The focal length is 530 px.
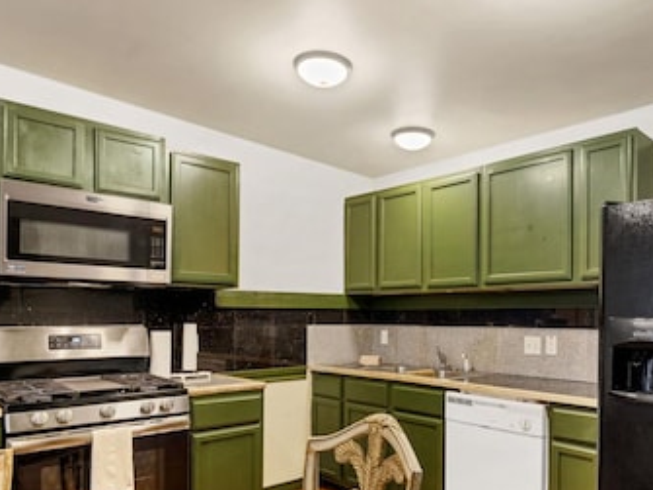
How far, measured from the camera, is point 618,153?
270 cm

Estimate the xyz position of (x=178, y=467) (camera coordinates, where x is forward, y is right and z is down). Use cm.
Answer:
(265, -75, 114)

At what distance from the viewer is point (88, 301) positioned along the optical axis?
3.09 meters

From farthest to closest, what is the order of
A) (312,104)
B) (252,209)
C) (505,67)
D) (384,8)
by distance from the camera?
(252,209) → (312,104) → (505,67) → (384,8)

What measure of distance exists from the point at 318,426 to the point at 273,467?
0.43 m

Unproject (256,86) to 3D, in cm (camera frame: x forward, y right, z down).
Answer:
(301, -36, -83)

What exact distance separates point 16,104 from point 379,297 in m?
2.72

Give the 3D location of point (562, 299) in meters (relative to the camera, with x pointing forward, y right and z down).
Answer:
(3.14, 1.46, 0.34)

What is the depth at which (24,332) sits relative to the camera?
2855 mm

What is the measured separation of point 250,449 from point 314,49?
2105 mm

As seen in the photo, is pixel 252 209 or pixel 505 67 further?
pixel 252 209

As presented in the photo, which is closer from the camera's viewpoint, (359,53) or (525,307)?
(359,53)

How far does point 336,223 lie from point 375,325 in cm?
90

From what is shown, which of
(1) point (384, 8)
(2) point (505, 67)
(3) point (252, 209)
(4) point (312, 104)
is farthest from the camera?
(3) point (252, 209)

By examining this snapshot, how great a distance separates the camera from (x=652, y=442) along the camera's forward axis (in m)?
1.87

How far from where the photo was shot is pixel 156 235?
9.69ft

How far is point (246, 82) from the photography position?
9.77ft

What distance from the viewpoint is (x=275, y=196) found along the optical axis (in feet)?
13.3

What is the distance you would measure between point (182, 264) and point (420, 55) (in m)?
1.70

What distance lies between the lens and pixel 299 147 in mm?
4011

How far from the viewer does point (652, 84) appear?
2.72 meters

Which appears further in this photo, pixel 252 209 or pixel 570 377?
pixel 252 209

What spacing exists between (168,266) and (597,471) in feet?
7.70
